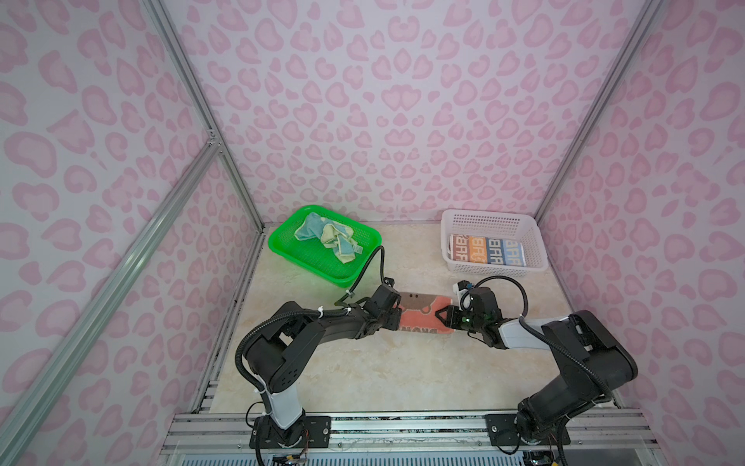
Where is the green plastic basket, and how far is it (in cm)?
(331, 243), 111.8 cm
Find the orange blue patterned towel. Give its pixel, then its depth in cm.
(470, 249), 109.4 cm
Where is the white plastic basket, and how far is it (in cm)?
(494, 242), 110.1 cm
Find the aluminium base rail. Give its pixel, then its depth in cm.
(436, 440), 73.8 cm
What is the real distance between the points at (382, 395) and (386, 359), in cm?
9.9
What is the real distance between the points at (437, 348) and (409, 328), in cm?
10.4
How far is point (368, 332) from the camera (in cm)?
69.2
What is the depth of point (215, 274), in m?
0.983
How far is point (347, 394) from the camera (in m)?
0.812
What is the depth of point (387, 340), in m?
0.910
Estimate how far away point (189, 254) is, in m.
0.847
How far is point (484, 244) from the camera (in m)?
1.101
